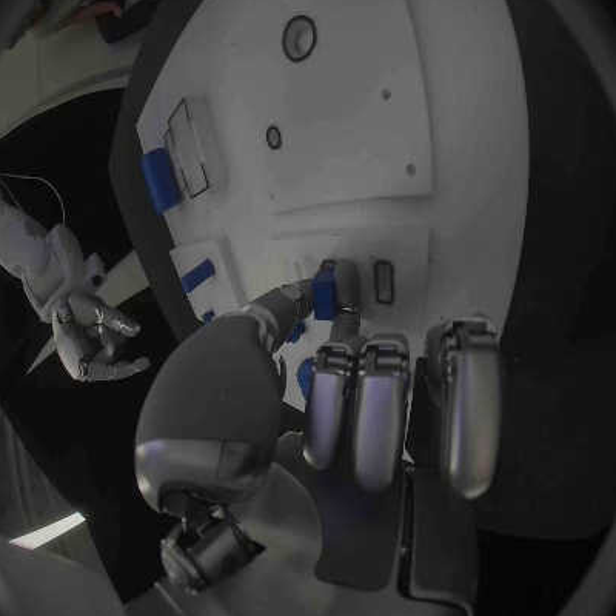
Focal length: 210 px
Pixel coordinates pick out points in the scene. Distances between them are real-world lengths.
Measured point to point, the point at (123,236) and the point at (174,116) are 1256 mm apart.
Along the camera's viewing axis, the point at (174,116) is 130 mm out.
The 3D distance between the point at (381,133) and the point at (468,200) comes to 50 mm.
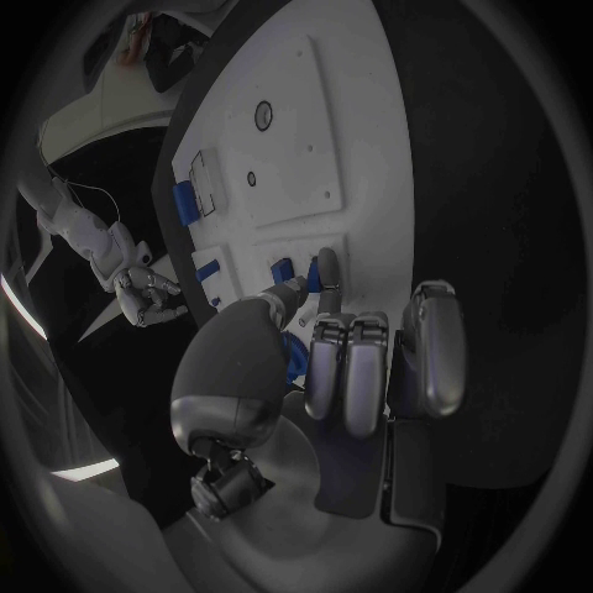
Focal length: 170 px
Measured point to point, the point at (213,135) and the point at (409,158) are 218 mm apart.
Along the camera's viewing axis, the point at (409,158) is 76 mm out.
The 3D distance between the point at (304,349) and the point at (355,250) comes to 131 mm.
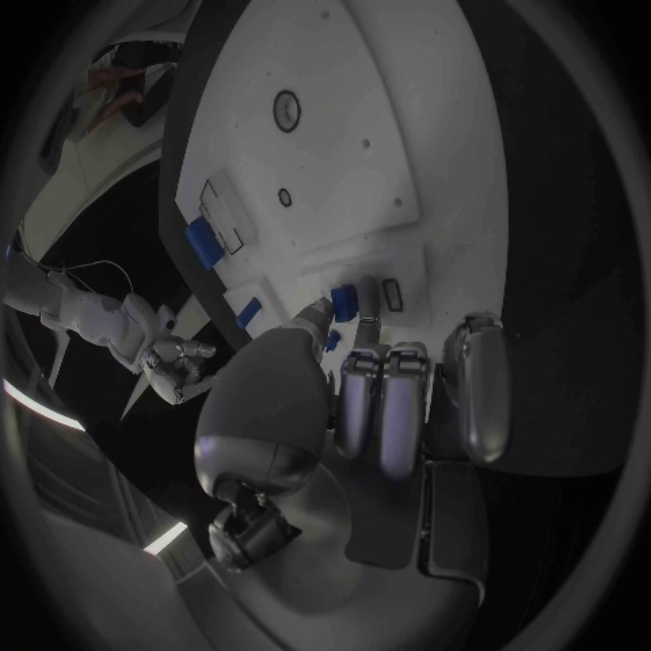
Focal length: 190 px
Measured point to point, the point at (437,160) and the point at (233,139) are 157 mm apart.
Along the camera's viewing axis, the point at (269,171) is 115 mm out.
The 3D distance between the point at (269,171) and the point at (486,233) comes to 146 mm.
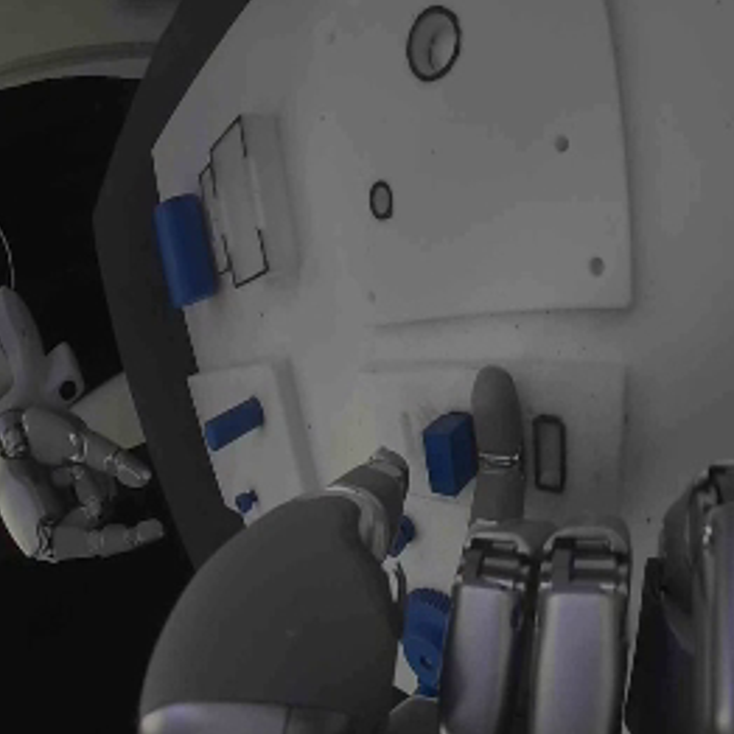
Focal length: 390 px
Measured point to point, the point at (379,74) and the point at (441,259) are 63 mm apart.
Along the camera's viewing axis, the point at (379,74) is 136 mm out.
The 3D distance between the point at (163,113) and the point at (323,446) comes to 277 mm.
